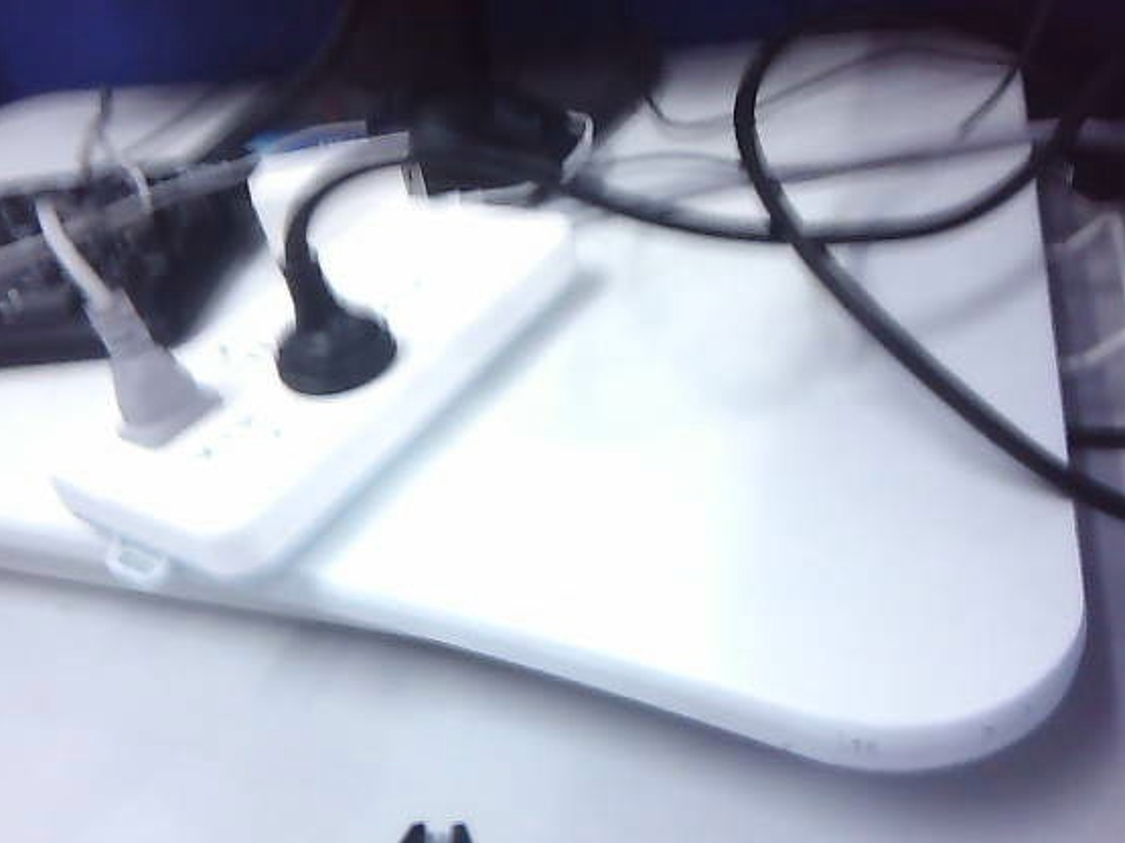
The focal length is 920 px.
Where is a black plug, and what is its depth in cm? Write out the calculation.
Pixel: (337, 345)
Edge pixels: (282, 378), (348, 306)
Span in the image = sqrt((348 - 282)^2 + (378 - 306)^2) = 98 px
Actual span: about 3.0 cm
Distance = focal length * actual span / span in the image = 920 * 3.0 / 98 = 28.2 cm
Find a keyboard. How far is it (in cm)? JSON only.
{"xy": [17, 315], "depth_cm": 38.4}
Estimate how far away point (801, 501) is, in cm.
25.0
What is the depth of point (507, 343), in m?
0.33
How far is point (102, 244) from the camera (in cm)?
40.8
